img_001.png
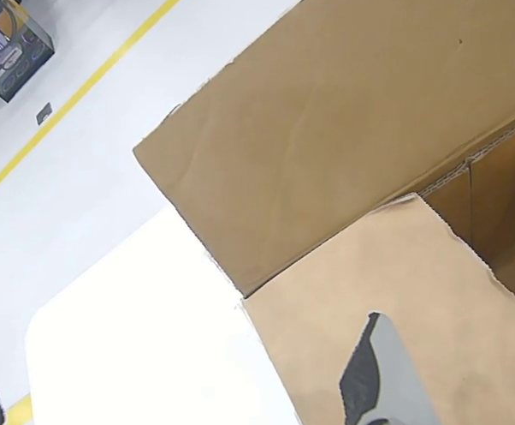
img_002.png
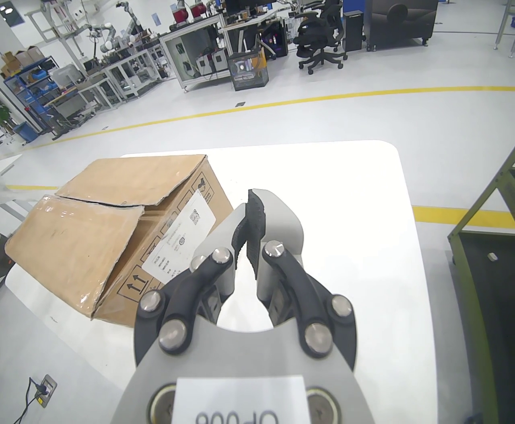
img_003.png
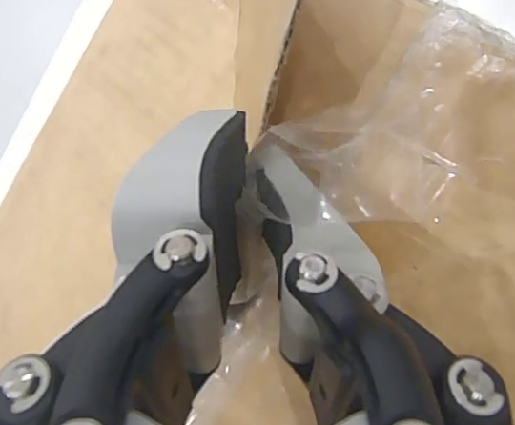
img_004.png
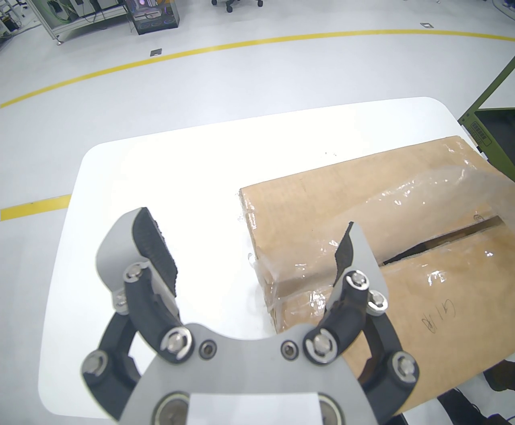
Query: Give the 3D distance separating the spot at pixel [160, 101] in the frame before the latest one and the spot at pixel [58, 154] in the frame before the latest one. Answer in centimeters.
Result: 5.9cm
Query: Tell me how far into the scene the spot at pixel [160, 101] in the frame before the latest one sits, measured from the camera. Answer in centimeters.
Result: 16.5cm
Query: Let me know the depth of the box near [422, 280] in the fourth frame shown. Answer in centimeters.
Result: 16.8cm
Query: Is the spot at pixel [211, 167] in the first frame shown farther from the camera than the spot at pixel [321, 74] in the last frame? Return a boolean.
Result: false
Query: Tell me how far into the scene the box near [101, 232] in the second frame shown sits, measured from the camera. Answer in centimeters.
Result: 23.2cm
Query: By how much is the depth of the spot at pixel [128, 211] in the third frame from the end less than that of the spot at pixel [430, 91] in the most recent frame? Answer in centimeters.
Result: 111.8cm
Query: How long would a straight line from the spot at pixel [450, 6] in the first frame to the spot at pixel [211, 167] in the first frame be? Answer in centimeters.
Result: 14.8cm
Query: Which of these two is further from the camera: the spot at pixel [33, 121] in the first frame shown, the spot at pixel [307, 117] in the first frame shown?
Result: the spot at pixel [33, 121] in the first frame shown
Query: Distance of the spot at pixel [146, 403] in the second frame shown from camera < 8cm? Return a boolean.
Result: true
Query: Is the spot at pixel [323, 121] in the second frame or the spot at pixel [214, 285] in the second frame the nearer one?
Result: the spot at pixel [214, 285] in the second frame
